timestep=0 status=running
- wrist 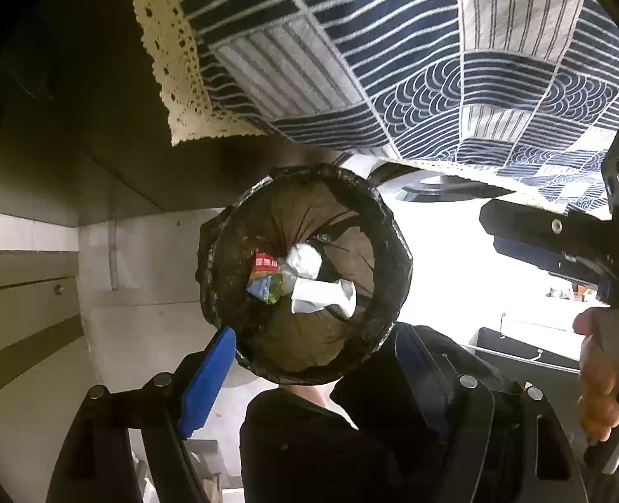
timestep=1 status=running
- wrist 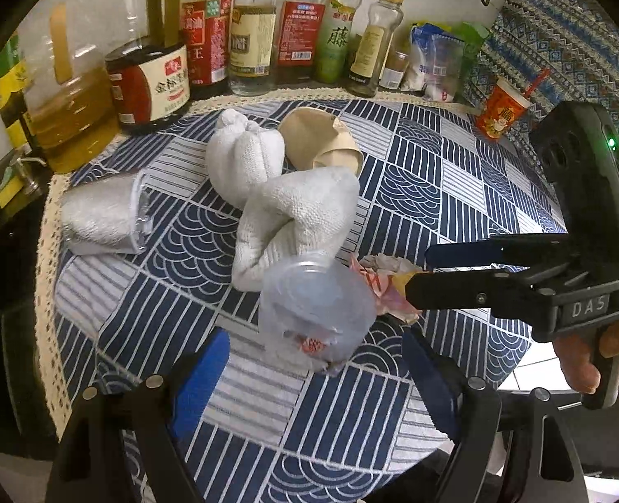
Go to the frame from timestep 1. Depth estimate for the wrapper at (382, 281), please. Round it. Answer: 15cm
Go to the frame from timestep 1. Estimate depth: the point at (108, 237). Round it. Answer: 14cm
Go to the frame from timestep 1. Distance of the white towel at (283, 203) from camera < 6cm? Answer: no
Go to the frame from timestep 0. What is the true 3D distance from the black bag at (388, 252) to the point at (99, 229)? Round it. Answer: 84cm
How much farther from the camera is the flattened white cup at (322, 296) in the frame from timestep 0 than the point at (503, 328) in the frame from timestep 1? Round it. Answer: 15cm
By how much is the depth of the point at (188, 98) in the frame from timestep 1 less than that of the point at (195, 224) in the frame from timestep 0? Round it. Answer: 46cm
